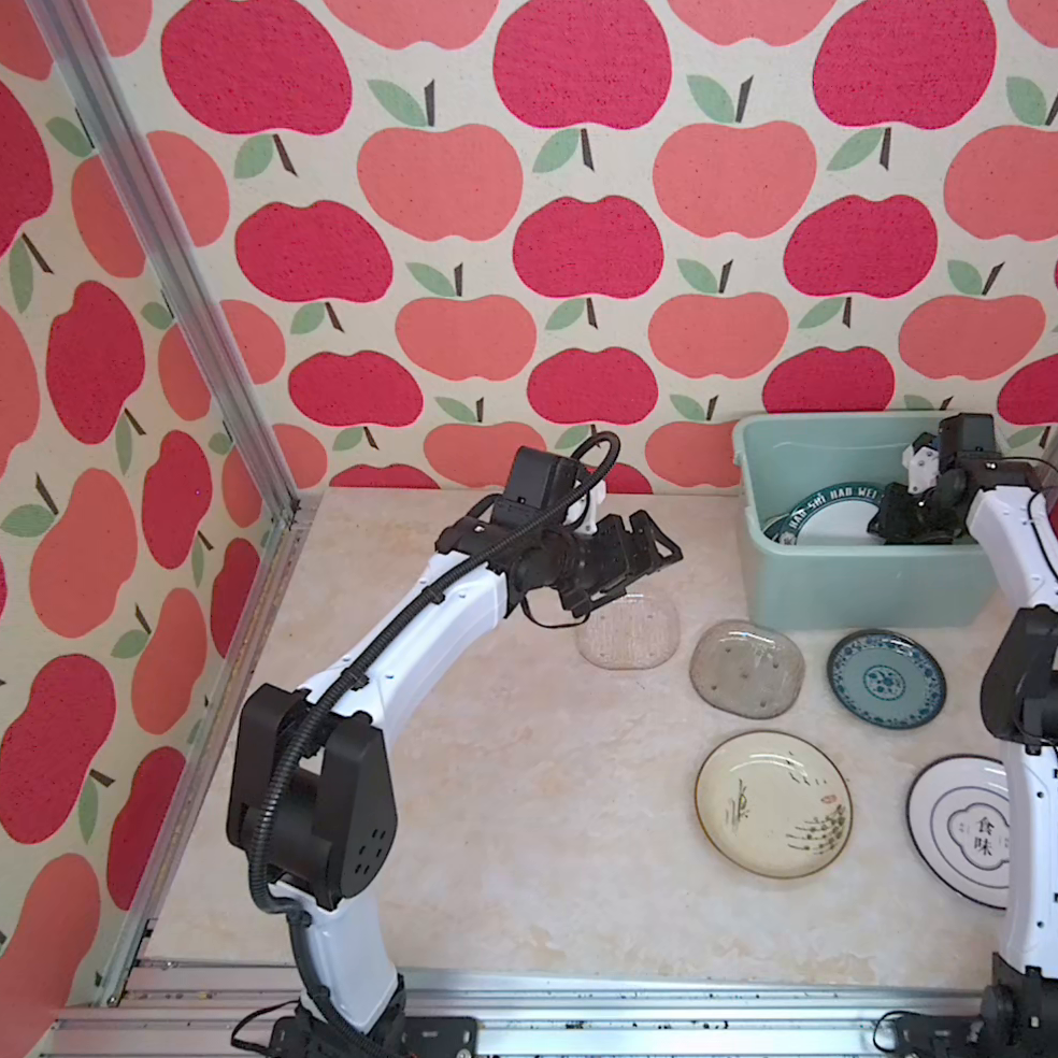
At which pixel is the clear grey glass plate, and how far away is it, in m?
(739, 668), 1.047 m
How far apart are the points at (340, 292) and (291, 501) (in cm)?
37.9
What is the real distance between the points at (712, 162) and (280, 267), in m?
0.54
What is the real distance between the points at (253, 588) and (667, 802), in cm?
71.5
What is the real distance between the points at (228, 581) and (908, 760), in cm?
92.2
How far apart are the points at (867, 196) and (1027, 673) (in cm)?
59.3
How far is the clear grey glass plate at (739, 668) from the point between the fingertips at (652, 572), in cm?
24.8
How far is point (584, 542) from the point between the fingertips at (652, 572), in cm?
12.9
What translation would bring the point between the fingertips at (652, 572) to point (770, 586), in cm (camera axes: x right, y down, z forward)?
15.7, 1.7, 13.4
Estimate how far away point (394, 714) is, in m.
0.52
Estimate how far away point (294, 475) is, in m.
1.24
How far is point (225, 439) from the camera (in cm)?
112.3
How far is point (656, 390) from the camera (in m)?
1.13
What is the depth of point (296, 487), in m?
1.26
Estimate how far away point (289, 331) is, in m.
1.05
